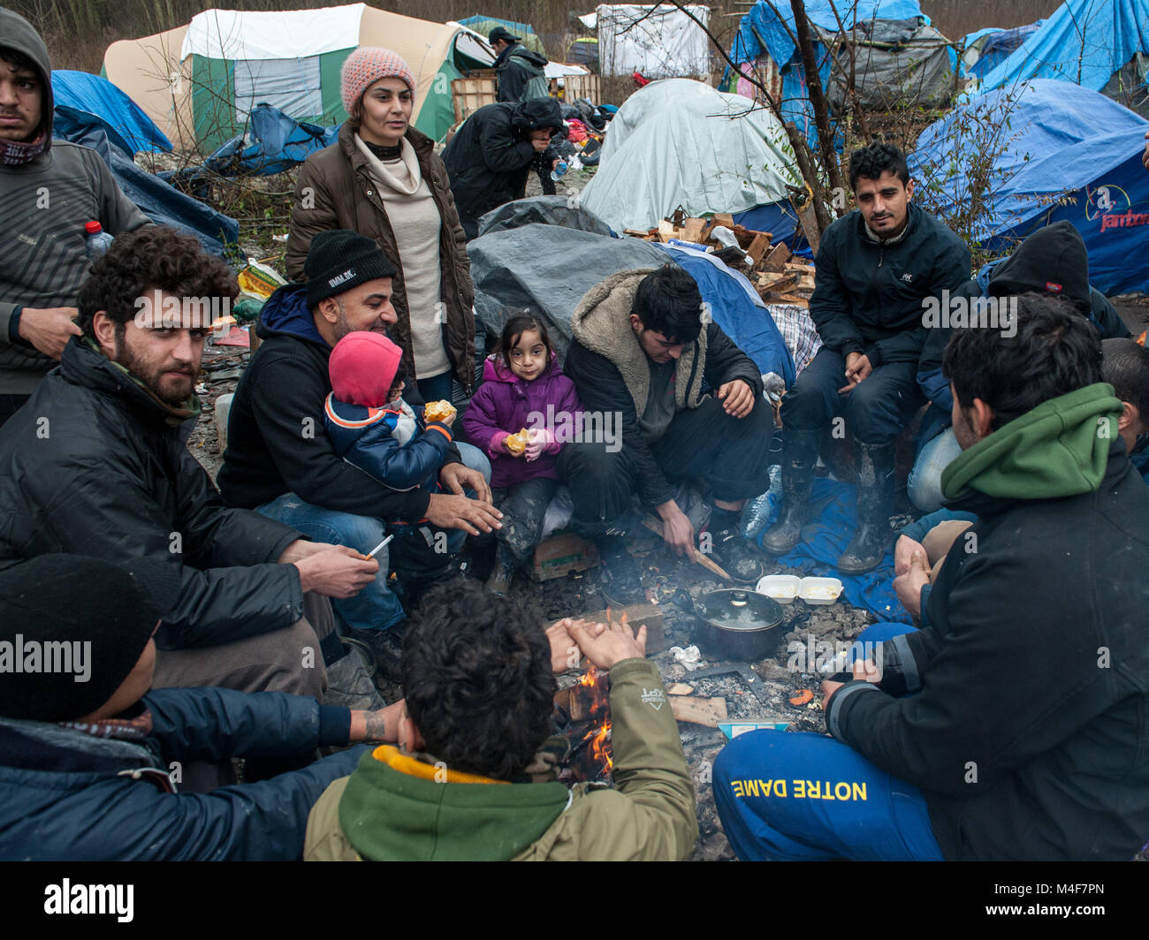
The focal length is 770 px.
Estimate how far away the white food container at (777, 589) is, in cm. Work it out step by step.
Opposite edges: (754, 589), (799, 591)
Physical size ≈ 23.4 cm
Apparent size = √((799 − 754)² + (591 − 589)²) = 45 px
Depth = focal length × physical size ÷ apparent size = 770 × 23.4 ÷ 45 = 400.4 cm
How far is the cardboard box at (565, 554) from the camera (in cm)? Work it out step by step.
Opposite edges: (532, 566), (597, 550)
Physical size ≈ 37.1 cm
Apparent size = √((597 − 532)² + (566 − 550)²) = 67 px
Depth = focal length × physical size ÷ apparent size = 770 × 37.1 ÷ 67 = 426.4 cm
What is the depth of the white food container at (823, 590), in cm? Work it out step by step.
Opposite edges: (798, 590), (843, 590)
Physical size ≈ 23.1 cm
Apparent size = 843 − 798 = 45 px
Depth = focal length × physical size ÷ apparent size = 770 × 23.1 ÷ 45 = 395.3 cm
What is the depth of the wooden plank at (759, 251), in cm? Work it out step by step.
Opposite edges: (769, 233), (753, 264)
Physical size ≈ 30.9 cm
Apparent size = √((769 − 753)² + (264 − 233)²) = 35 px
Depth = focal length × physical size ÷ apparent size = 770 × 30.9 ÷ 35 = 679.8 cm
